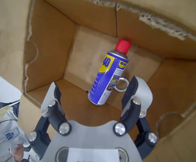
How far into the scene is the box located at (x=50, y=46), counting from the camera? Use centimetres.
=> approx. 19.1 centimetres
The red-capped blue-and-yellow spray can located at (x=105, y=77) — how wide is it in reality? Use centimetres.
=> approx. 6.1 centimetres
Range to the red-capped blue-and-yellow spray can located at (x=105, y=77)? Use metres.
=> approx. 0.192 metres
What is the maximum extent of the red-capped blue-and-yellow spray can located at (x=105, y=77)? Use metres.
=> approx. 0.190 metres
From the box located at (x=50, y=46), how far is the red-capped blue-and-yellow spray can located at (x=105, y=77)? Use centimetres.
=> approx. 16.8 centimetres
